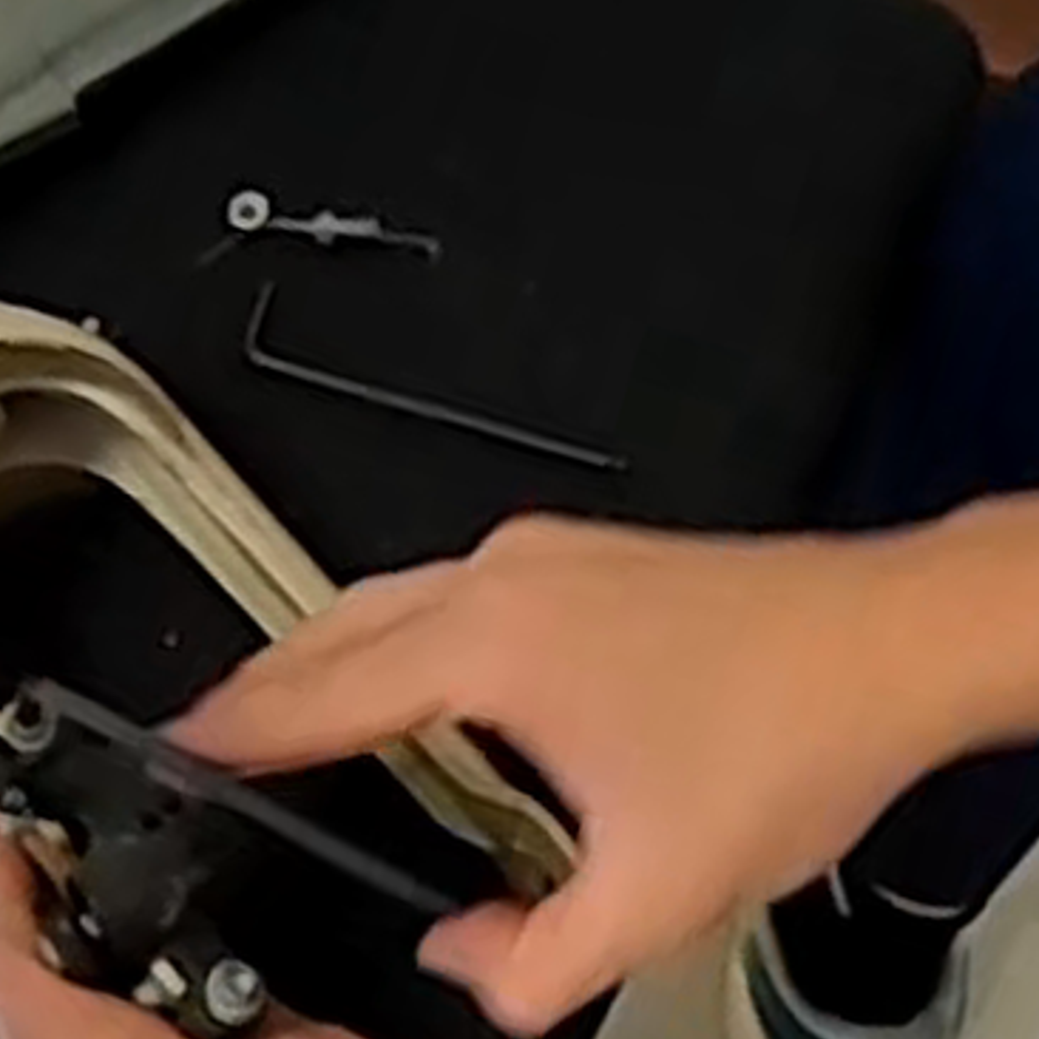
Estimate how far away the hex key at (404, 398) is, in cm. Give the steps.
Edges: (255, 294), (621, 476)
Physical size ≈ 11.0 cm
Size in pixels = √((621 - 255)² + (476 - 294)²) = 409 px
Focal length ≈ 2150 px
Depth = focal length × physical size / size in pixels = 2150 × 11.0 / 409 = 57.8 cm
